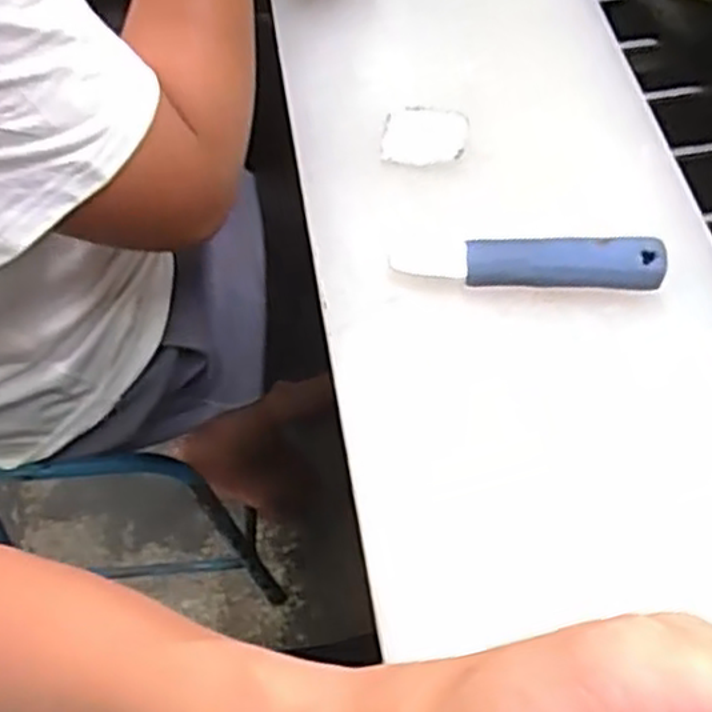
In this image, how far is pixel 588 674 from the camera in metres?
0.183

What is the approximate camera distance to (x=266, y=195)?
84.2cm

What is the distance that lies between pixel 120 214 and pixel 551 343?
26.3 centimetres

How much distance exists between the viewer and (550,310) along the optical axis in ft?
1.768

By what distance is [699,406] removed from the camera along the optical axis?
1.800 feet

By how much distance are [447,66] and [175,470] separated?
19.82 inches

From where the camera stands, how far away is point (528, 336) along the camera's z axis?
0.549 m

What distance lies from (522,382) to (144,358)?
0.295 m

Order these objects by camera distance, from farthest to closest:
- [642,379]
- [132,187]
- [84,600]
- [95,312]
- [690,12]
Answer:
[690,12]
[95,312]
[642,379]
[132,187]
[84,600]

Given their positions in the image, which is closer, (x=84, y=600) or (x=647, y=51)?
(x=84, y=600)

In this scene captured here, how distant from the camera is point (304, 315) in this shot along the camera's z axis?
0.771 m

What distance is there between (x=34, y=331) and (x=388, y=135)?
27.8 cm

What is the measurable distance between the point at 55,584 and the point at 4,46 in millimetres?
232

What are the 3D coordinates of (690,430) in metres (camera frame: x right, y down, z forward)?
(0.203, 0.045, 0.555)

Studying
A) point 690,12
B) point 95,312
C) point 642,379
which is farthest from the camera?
point 690,12

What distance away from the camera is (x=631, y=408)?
55.9cm

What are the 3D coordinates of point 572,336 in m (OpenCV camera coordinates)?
(0.130, -0.012, 0.546)

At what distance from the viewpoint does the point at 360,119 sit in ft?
2.105

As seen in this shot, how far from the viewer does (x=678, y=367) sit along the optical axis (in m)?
0.542

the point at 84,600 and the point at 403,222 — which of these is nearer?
the point at 84,600

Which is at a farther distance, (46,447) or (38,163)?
(46,447)

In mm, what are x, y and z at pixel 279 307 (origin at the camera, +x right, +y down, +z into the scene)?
(-68, -43, 802)

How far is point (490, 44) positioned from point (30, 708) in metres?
0.533
